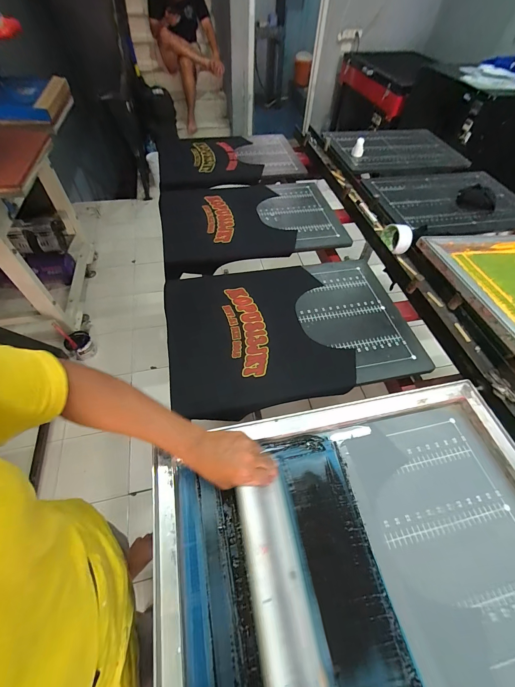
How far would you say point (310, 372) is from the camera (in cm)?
63.5

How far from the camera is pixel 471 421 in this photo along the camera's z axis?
0.574 m

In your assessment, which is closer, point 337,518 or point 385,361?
point 337,518

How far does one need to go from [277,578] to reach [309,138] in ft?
4.652

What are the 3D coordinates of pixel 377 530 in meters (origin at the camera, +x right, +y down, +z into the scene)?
(0.198, 0.309, 0.471)

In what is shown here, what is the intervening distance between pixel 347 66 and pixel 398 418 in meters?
2.588

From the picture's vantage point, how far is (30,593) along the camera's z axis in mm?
228

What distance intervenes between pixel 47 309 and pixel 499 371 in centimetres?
172.3

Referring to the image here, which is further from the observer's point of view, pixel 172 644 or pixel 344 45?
pixel 344 45

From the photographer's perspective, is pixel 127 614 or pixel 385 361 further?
pixel 385 361

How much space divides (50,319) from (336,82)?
2505 mm

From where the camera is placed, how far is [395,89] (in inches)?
70.43

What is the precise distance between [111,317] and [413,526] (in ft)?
5.319

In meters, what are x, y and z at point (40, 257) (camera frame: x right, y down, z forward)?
(-1.276, -0.504, 1.675)

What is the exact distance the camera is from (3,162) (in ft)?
3.387

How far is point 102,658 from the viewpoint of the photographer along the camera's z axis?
0.304m

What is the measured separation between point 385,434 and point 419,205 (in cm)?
85.6

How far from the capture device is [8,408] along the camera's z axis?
0.282 meters

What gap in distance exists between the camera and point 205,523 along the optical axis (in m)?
0.465

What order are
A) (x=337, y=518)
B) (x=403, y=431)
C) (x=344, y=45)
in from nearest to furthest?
1. (x=337, y=518)
2. (x=403, y=431)
3. (x=344, y=45)

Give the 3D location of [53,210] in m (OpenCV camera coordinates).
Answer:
(-1.243, -0.809, 1.737)

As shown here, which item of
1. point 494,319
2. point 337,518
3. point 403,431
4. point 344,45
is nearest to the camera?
point 337,518

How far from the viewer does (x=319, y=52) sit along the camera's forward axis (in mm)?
1855
